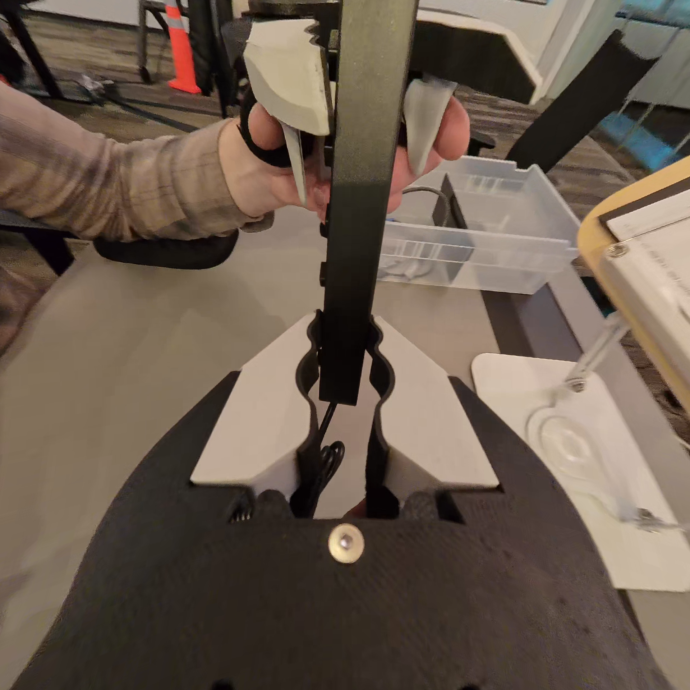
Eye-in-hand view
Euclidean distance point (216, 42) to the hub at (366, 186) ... 2.371 m
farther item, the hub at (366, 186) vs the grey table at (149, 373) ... The grey table
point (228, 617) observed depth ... 0.041 m
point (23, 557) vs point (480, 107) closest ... Point (23, 557)
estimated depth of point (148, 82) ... 2.862 m
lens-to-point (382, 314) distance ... 0.394 m
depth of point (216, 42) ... 1.630 m
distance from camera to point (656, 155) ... 2.996 m
